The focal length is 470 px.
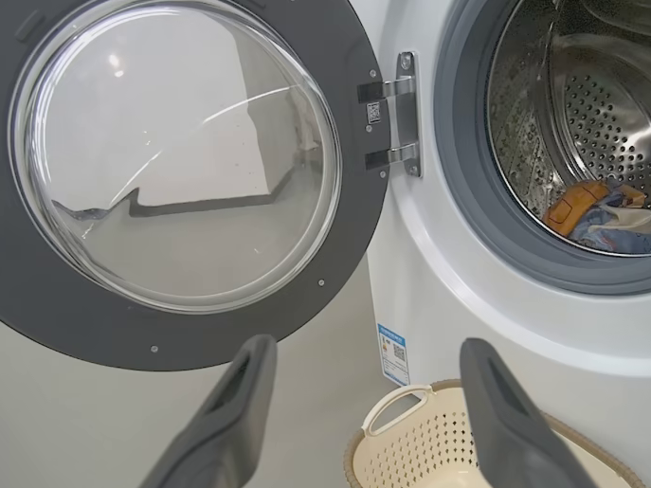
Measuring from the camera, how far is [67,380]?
0.91 m

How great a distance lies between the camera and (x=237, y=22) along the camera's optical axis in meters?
0.39

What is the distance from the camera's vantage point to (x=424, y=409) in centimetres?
55.2

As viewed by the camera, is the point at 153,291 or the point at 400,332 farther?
the point at 400,332

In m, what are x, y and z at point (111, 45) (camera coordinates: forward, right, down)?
(0.365, -0.160, -0.148)

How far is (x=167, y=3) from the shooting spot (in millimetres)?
378

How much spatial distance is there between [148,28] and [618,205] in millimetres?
542

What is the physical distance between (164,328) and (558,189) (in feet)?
1.72

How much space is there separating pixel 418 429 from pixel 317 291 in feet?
0.70

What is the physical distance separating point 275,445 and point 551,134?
0.60 meters

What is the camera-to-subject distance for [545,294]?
0.46 metres

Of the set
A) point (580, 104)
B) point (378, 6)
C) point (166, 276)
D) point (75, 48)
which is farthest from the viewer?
point (580, 104)

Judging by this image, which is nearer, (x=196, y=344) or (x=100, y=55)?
(x=100, y=55)

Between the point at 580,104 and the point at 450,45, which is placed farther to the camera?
the point at 580,104

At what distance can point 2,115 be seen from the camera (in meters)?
0.37

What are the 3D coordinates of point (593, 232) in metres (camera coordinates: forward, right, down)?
(0.502, 0.300, -0.013)

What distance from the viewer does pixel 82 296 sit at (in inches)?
17.22

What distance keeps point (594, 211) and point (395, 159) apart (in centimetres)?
26.1

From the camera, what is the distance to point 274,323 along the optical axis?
0.52m

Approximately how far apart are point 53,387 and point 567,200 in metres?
0.94

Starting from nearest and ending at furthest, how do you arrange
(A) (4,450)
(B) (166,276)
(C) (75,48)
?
(C) (75,48) < (B) (166,276) < (A) (4,450)

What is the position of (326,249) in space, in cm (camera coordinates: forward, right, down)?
(51.6, 0.2, 0.7)

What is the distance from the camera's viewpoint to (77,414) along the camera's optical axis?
0.82 meters
